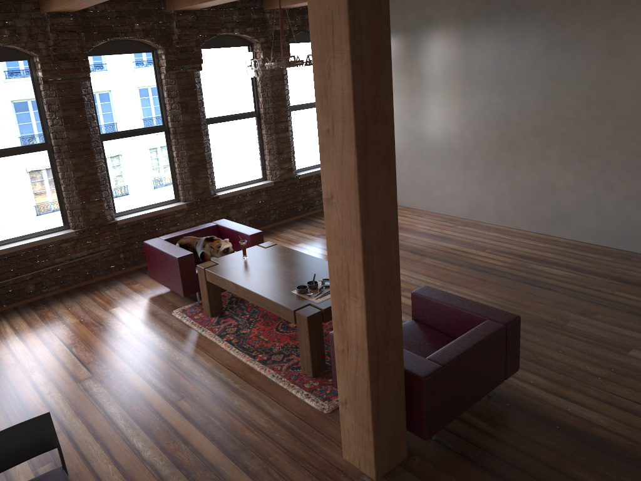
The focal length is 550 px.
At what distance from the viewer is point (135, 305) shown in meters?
6.08

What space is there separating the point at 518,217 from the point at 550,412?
4043 millimetres

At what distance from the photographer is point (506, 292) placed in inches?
223

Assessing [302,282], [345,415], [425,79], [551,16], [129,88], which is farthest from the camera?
[425,79]

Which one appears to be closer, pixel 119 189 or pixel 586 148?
pixel 586 148

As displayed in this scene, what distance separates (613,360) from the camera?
436 cm

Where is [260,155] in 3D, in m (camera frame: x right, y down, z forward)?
(-0.91, -0.89, 8.38)

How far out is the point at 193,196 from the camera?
298 inches

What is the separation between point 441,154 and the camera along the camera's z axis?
8.20 meters

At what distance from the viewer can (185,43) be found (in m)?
6.99

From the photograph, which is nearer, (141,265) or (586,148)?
(586,148)

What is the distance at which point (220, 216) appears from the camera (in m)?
7.89

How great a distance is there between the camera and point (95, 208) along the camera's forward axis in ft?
22.1

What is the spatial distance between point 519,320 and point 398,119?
5252 mm

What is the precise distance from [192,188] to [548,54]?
482 centimetres

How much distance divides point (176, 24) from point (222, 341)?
3.99 m

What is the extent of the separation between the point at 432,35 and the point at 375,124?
557 centimetres

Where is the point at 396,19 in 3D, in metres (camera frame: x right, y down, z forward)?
(1.13, -2.90, 8.24)

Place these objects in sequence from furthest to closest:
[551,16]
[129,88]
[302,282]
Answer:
[129,88] > [551,16] > [302,282]

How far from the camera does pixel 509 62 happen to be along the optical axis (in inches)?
277

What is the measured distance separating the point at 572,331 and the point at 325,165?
3.13m

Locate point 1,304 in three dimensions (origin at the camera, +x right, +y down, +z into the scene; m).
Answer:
(-3.57, 1.01, 6.21)
